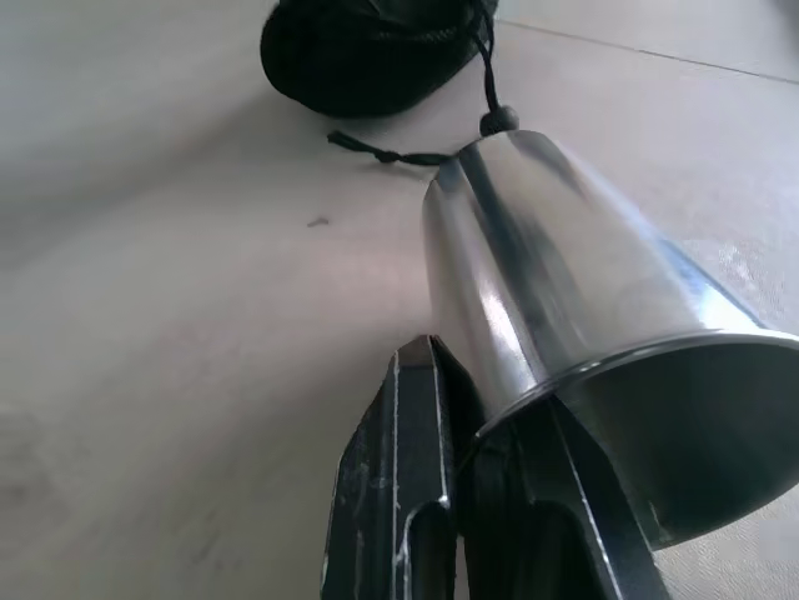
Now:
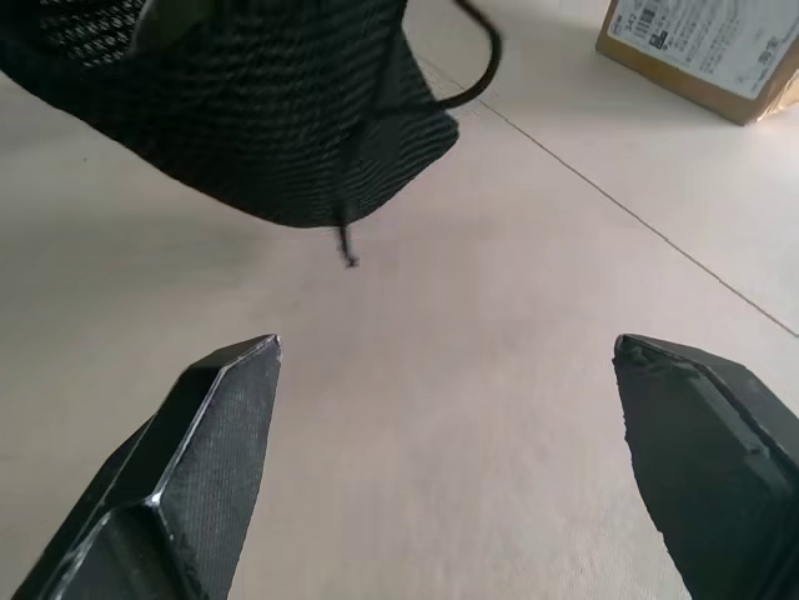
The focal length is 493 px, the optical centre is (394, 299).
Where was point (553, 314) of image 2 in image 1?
[537, 109]
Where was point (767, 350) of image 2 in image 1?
[723, 89]
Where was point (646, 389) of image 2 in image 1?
on the gripper
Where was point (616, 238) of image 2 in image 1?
[568, 55]
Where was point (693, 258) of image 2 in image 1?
[638, 51]
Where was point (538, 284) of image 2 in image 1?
[516, 96]
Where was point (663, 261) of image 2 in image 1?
[614, 59]
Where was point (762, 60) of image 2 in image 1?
out of view
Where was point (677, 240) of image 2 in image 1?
[620, 44]
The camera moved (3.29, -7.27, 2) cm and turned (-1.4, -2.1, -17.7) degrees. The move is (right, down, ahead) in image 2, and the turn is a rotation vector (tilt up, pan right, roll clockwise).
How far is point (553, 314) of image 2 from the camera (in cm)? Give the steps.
Match in image 1: (537, 109)
Lens distortion: small
Corrected for the turn = (537, 109) rotated by (1.4, 2.1, 17.7) degrees = (612, 149)
Parallax in y = 149 - 314 = -165 px
Pixels from centre = 149 - 299 = -150 px
Depth = (focal length * move down - pixels from centre * move ahead) / parallax = (493 * (-7.27) - (-150) * 2) / (-165) = (-3584.11 - (-300)) / (-165) = -3284.11 / (-165) = 19.9 cm
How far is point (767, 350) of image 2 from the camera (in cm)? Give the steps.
Match in image 1: (723, 89)
Lens distortion: small
Corrected for the turn = (723, 89) rotated by (1.4, 2.1, 17.7) degrees = (805, 186)
Parallax in y = 186 - 350 = -164 px
Pixels from centre = 186 - 299 = -113 px
Depth = (focal length * move down - pixels from centre * move ahead) / parallax = (493 * (-7.27) - (-113) * 2) / (-164) = (-3584.11 - (-226)) / (-164) = -3358.11 / (-164) = 20.5 cm
